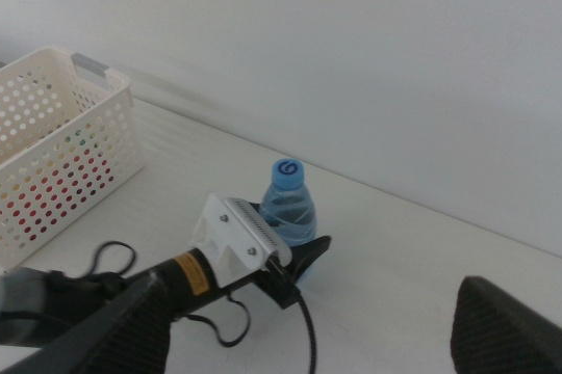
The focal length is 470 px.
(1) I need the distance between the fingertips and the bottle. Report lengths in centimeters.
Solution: About 34.5 cm.
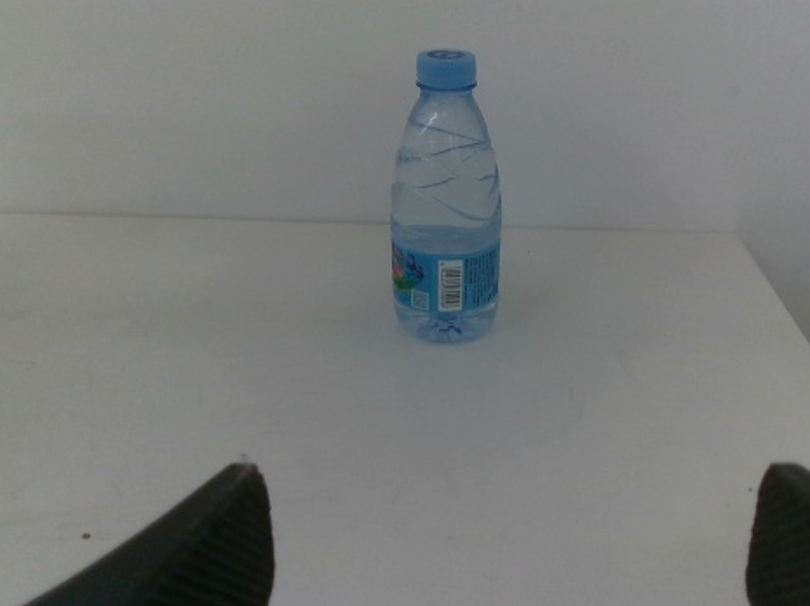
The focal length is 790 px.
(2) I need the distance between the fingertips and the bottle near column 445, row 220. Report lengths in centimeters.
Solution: About 33.6 cm.
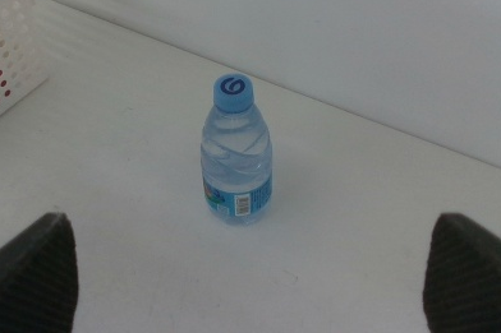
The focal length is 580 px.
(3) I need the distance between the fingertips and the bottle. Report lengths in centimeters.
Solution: About 35.9 cm.
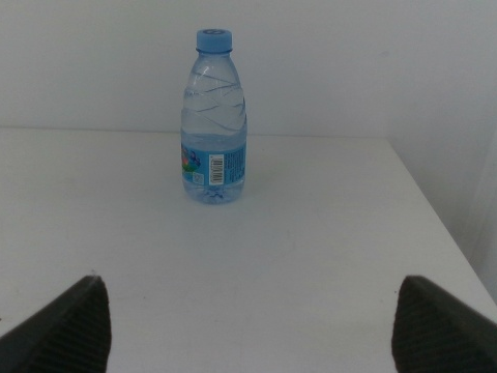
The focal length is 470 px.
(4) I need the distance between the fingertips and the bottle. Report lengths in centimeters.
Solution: About 33.5 cm.
